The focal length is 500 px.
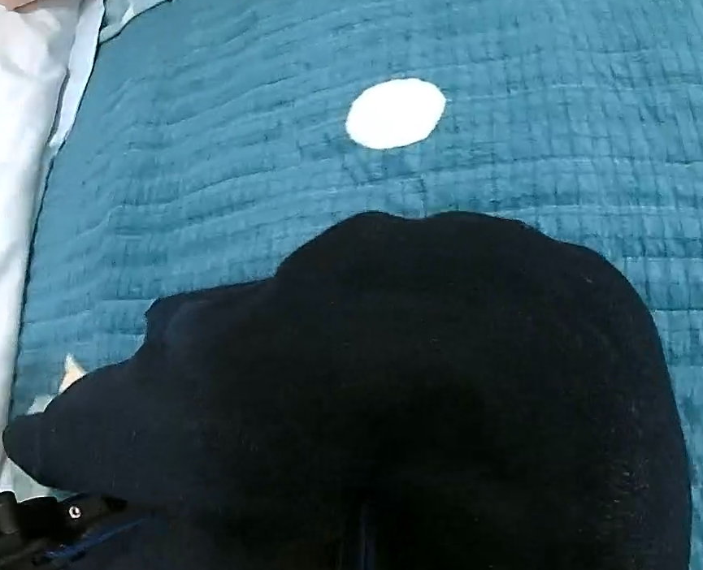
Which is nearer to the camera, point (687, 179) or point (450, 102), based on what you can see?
point (687, 179)

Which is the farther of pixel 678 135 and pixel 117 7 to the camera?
pixel 117 7

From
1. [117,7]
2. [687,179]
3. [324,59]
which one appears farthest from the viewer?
[117,7]

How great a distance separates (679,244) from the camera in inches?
5.41

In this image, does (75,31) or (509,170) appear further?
(75,31)

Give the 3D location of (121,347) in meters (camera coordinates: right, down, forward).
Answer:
(-0.124, 0.030, 0.252)

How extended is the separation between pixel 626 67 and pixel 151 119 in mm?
265

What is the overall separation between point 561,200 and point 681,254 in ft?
0.146

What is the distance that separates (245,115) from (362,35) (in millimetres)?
73

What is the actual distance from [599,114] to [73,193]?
32.7 centimetres

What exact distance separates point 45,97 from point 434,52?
0.318 meters

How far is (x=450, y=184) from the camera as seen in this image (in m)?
0.183

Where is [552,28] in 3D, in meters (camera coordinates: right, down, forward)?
(0.081, -0.112, 0.182)

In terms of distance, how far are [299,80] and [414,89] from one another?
66mm

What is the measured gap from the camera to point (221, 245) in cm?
23.5

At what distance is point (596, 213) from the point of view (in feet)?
0.502

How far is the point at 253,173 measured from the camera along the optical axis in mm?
237

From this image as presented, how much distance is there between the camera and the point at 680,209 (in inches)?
5.50

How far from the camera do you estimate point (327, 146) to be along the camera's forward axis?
0.717 feet

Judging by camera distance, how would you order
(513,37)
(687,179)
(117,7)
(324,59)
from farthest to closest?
(117,7) → (324,59) → (513,37) → (687,179)

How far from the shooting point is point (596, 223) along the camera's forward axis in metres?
0.152

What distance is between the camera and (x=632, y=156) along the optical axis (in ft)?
0.499

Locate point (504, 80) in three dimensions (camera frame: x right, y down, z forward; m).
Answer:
(0.059, -0.084, 0.185)
